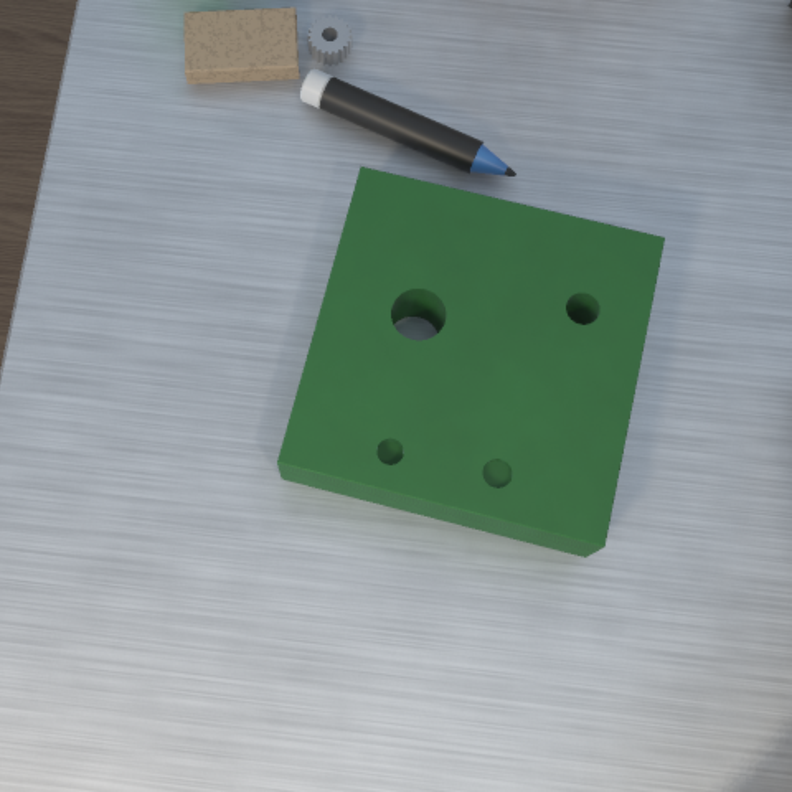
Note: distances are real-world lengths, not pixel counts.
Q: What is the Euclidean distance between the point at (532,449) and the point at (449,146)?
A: approx. 14.2 centimeters
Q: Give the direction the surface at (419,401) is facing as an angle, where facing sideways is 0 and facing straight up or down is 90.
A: approx. 90 degrees
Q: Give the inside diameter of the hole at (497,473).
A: approx. 1.1 centimeters
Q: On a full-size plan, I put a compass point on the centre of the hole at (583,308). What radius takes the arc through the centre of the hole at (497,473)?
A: approx. 7.5 centimeters
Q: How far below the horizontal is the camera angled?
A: approx. 74 degrees
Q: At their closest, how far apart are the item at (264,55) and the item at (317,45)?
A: approx. 0.5 centimeters
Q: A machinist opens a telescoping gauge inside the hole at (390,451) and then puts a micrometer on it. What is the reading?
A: approx. 1.0 centimeters
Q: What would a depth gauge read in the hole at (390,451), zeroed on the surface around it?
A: approx. 0.6 centimeters
